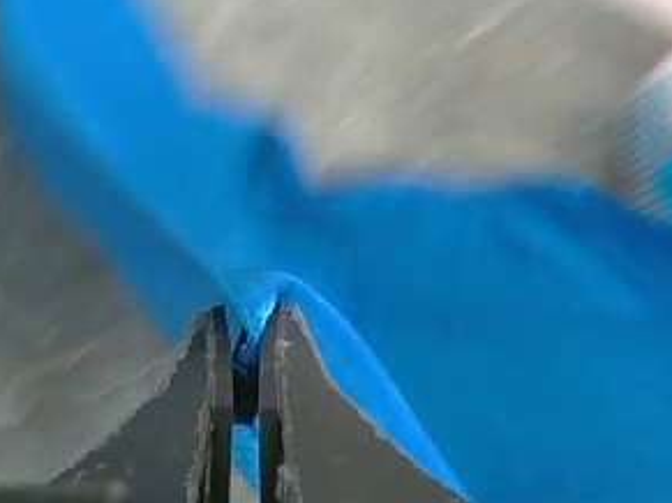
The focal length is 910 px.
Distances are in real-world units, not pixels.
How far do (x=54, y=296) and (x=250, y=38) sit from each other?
230mm

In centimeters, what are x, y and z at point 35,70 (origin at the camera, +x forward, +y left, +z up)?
(48.3, 16.6, 10.0)

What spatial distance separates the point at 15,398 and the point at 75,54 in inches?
7.67

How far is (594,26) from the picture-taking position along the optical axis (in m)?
0.83

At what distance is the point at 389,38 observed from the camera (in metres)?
0.68

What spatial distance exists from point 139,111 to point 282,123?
11.3cm

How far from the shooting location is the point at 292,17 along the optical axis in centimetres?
62.5

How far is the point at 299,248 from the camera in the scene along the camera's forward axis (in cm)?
54.0

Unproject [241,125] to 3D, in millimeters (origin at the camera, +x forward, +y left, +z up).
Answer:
(553, 59, 78)

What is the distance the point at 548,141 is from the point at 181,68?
0.33 m

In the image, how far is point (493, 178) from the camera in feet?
2.27

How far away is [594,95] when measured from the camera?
0.80 m

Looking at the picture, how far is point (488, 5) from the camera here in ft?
2.48

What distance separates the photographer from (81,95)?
49.2 cm

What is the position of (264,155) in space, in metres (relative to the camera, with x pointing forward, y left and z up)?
(0.554, 0.045, 0.059)

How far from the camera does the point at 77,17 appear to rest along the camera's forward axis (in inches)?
20.16
